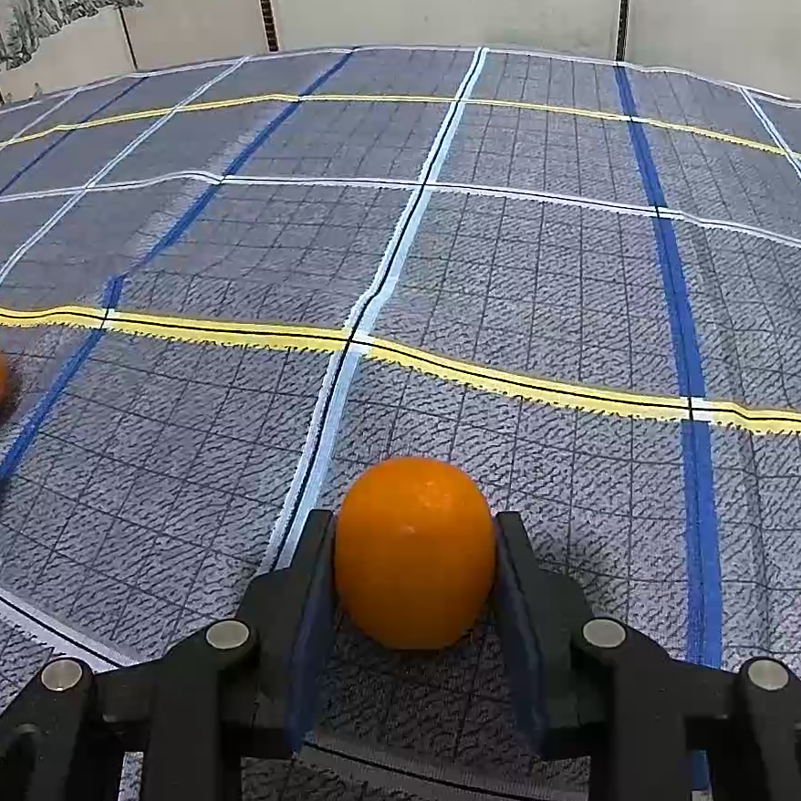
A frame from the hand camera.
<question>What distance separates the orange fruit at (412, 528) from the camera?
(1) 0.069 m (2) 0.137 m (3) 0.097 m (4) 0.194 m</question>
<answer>3</answer>
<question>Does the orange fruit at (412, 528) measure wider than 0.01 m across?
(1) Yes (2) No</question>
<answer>1</answer>
